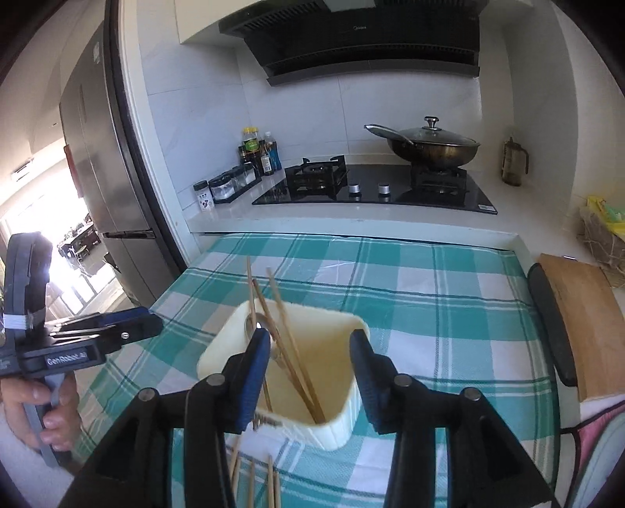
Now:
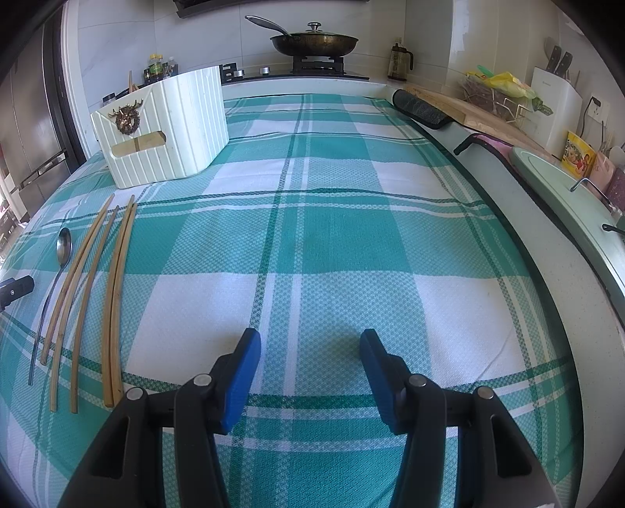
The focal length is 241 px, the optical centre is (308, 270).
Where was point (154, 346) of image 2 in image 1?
out of view
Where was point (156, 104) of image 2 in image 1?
[302, 432]
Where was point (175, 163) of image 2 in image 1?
[318, 446]
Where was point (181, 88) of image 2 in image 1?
[335, 428]
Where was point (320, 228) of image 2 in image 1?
out of view
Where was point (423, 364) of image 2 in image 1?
out of view
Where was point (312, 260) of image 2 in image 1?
out of view
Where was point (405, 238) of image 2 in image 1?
out of view
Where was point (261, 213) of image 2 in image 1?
out of view
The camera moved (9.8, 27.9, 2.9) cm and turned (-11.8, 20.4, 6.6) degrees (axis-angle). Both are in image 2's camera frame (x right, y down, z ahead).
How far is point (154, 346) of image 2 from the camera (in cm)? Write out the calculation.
Match in image 1: out of view, so can't triangulate
Depth by eye ≈ 11.7 cm
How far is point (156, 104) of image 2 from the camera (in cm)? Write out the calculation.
Match in image 1: (302, 432)
Lens distortion: too large to triangulate
Depth by eye ≈ 16.4 cm
